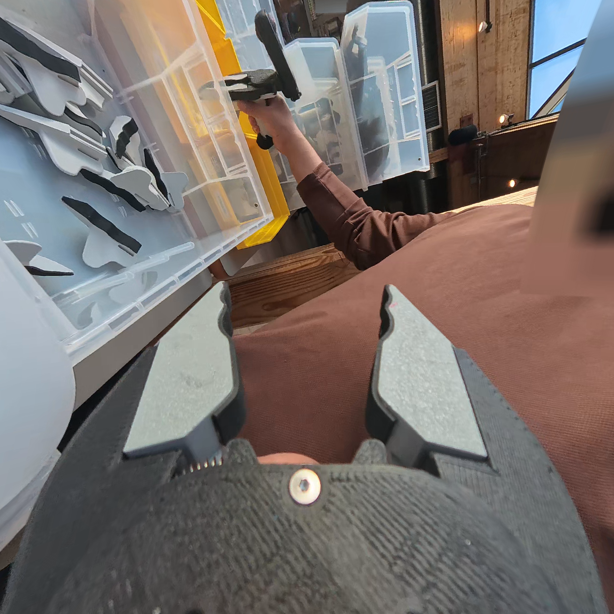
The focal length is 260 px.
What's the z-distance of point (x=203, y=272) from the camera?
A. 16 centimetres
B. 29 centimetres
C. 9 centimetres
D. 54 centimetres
D.
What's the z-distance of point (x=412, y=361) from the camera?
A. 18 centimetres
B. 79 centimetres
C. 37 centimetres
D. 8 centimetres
D.
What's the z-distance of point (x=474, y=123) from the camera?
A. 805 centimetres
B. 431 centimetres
B.
